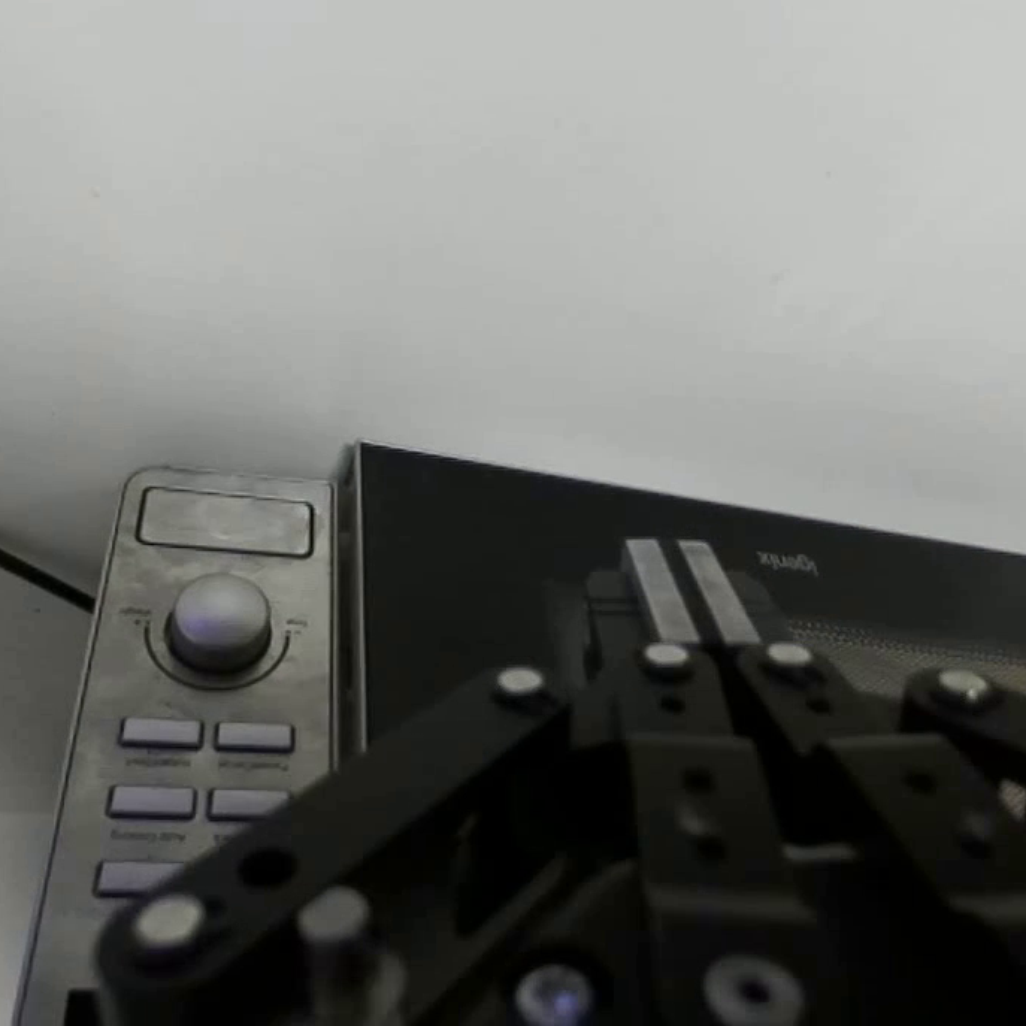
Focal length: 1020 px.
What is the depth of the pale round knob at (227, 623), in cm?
31.3
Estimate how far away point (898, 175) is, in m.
0.335
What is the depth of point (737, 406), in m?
0.403
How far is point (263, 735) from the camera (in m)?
0.310
